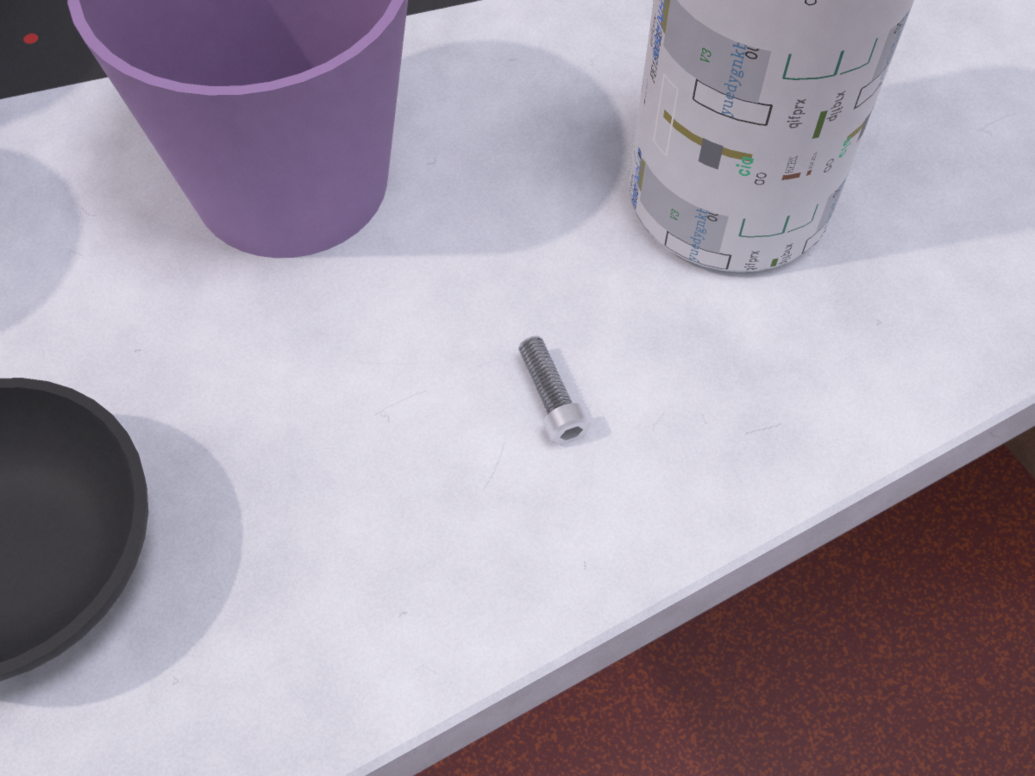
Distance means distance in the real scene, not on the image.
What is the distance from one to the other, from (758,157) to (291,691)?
18.7 cm

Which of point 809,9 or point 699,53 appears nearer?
point 809,9

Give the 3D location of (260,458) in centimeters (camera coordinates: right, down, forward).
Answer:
(-7.3, 2.0, 33.3)

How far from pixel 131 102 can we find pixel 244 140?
0.03 meters

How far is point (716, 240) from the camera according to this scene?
35.2 centimetres

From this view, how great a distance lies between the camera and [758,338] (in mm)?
355

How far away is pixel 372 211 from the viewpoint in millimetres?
374

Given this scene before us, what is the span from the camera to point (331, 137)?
0.32 metres

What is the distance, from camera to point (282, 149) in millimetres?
314

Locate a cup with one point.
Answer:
(266, 137)

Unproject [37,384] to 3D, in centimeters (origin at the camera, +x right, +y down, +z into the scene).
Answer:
(-12.8, -0.1, 31.4)

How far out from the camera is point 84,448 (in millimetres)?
321

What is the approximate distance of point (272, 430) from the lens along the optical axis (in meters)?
0.34

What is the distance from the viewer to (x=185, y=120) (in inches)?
11.89

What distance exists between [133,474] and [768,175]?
0.19m

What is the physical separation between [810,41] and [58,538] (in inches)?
9.15

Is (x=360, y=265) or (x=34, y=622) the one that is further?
(x=360, y=265)
